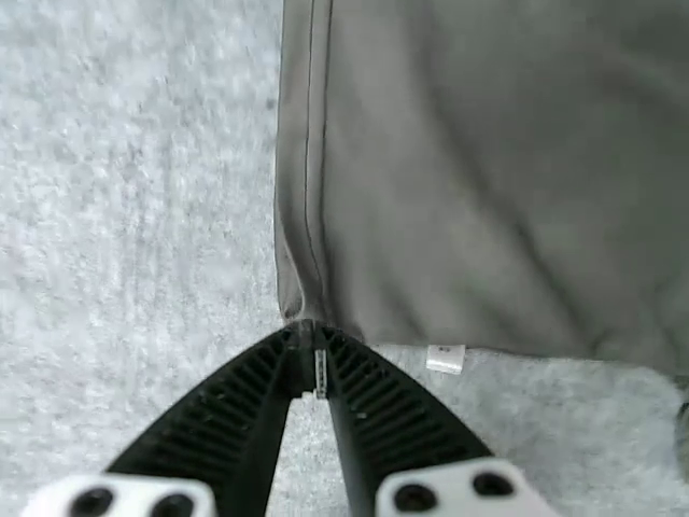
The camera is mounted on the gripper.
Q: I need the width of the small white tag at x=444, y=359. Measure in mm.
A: 17 mm
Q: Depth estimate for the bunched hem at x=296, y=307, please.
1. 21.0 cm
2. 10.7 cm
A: 1
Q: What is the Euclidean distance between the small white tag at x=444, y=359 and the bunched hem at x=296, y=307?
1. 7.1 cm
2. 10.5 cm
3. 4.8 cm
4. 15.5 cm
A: 1
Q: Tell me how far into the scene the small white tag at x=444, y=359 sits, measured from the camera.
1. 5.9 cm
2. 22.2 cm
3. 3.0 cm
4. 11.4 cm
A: 2
